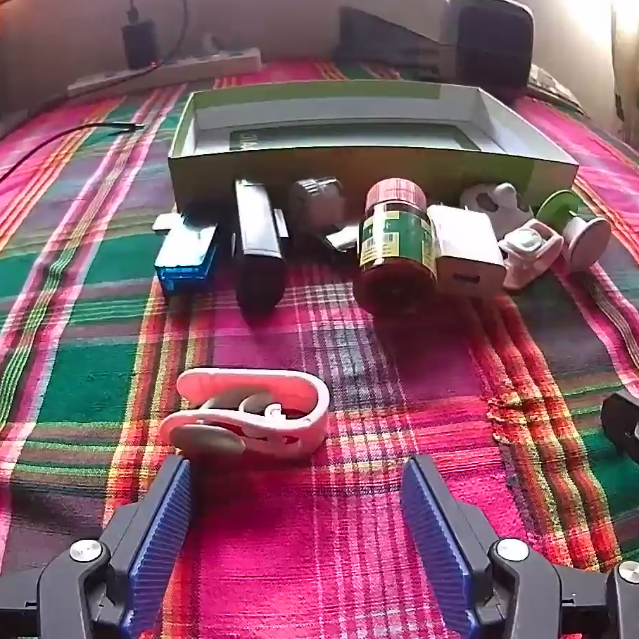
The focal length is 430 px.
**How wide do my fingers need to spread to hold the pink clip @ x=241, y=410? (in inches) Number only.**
1.0

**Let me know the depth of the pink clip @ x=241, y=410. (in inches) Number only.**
4.9

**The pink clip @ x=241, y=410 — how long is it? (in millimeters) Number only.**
42

